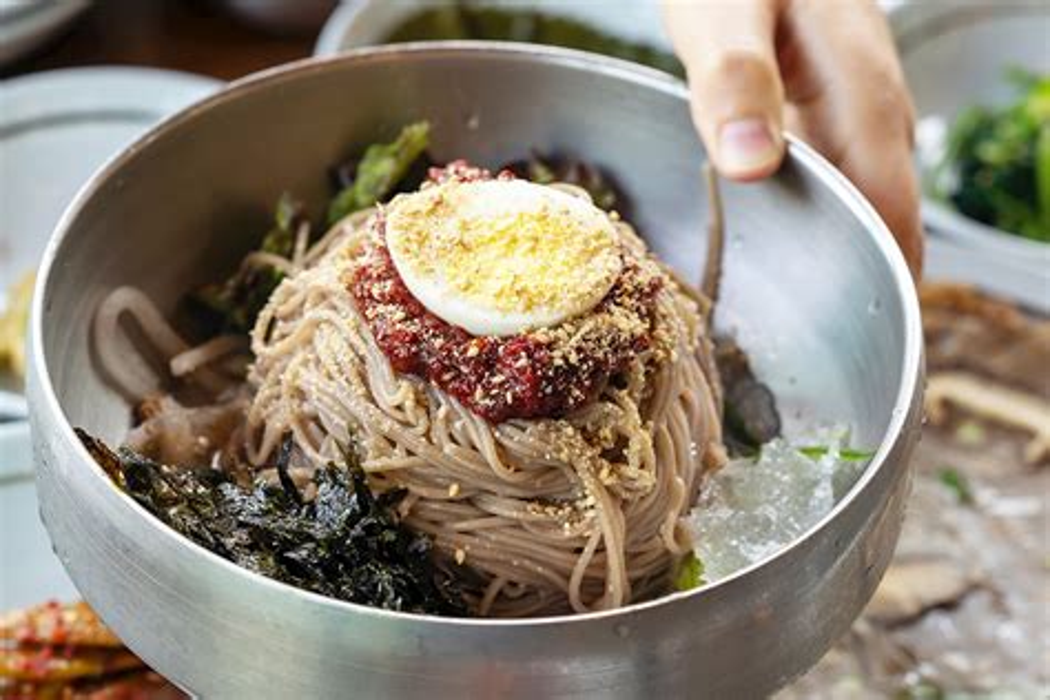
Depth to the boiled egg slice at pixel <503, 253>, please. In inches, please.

19.1 in

